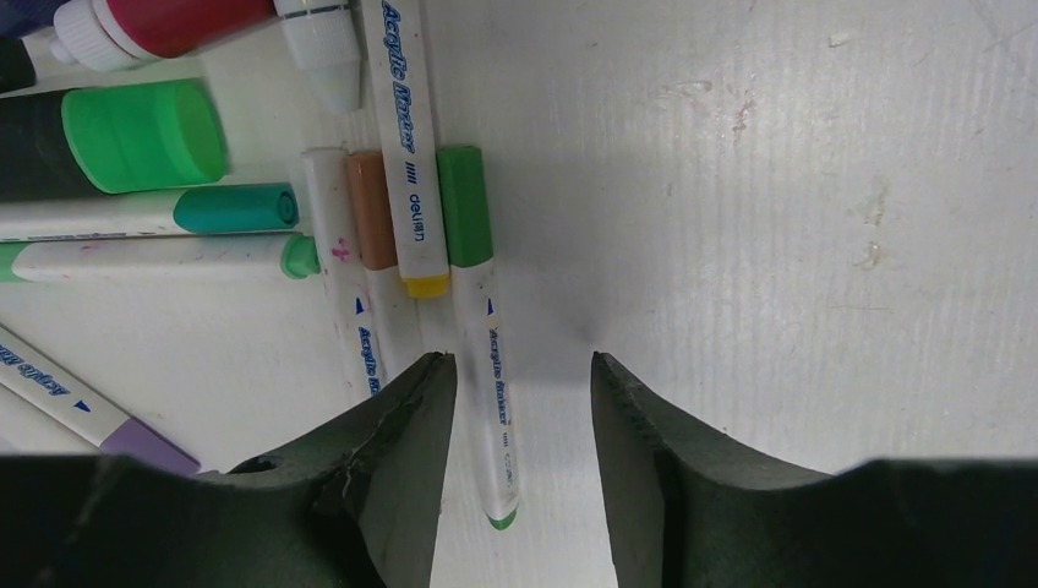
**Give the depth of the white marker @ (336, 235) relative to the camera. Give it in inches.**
5.7

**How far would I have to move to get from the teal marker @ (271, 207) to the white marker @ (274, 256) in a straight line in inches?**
0.5

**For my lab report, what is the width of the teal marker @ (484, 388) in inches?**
0.5

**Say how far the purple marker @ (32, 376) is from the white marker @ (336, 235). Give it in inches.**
4.9

